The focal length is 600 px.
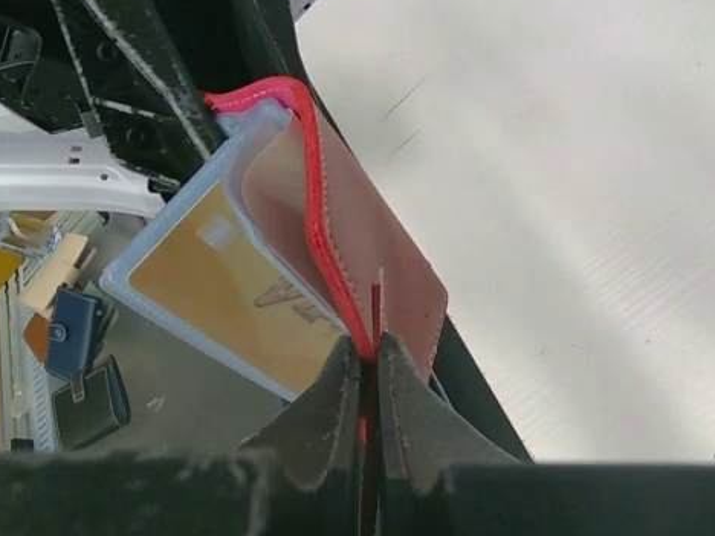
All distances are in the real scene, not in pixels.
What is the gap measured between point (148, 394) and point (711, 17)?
0.588 metres

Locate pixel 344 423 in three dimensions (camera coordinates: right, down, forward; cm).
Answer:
(-0.2, 2.3, 8.9)

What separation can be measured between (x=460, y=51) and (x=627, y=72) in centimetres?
15.0

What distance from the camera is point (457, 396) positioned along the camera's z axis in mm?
419

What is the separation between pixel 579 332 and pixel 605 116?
0.153 m

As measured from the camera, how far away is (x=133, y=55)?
0.174m

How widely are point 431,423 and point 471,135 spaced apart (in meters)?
0.417

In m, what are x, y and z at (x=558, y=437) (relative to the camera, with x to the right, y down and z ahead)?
(0.126, 0.106, 0.366)

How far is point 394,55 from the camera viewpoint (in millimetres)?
559

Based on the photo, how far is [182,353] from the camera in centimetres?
60.9

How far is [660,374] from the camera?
34.1 centimetres

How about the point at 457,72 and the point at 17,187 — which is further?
the point at 457,72

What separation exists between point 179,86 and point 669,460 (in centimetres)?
31.6

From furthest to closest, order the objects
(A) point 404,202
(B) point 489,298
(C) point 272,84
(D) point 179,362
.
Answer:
(D) point 179,362
(A) point 404,202
(B) point 489,298
(C) point 272,84

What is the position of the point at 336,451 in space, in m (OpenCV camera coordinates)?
(-0.003, 0.024, 0.078)

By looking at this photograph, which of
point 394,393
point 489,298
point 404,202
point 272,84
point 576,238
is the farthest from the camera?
point 404,202

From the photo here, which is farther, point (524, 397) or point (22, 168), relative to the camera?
point (22, 168)

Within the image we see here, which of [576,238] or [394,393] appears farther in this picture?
[576,238]

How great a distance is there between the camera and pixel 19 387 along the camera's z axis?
792mm

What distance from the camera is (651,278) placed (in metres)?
0.360

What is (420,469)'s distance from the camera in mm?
69

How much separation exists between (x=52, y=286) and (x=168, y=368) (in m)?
0.238

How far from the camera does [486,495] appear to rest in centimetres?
3.2
